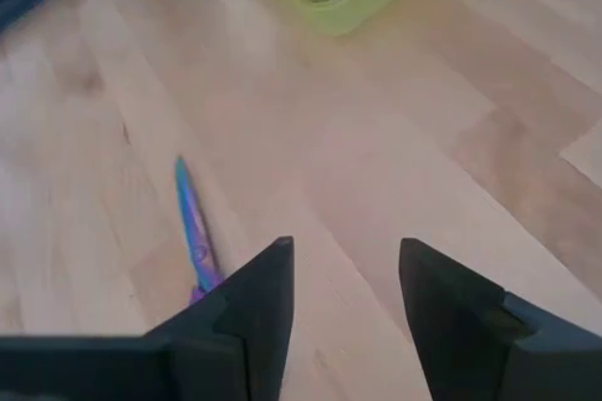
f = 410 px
The scissors located at (x=194, y=231) sits 11.6 inches from the camera.
With the gripper as reference, the scissors located at (x=194, y=231) sits to the left.
